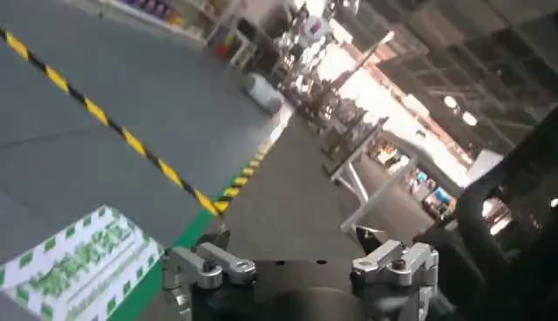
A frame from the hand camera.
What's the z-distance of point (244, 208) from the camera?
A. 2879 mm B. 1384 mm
B
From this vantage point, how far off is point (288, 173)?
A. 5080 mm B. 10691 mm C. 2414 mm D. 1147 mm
C
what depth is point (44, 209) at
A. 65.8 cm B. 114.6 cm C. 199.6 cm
A
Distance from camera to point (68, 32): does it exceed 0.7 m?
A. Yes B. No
A
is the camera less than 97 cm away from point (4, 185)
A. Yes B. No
A
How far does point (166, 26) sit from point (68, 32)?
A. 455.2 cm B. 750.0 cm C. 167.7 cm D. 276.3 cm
C
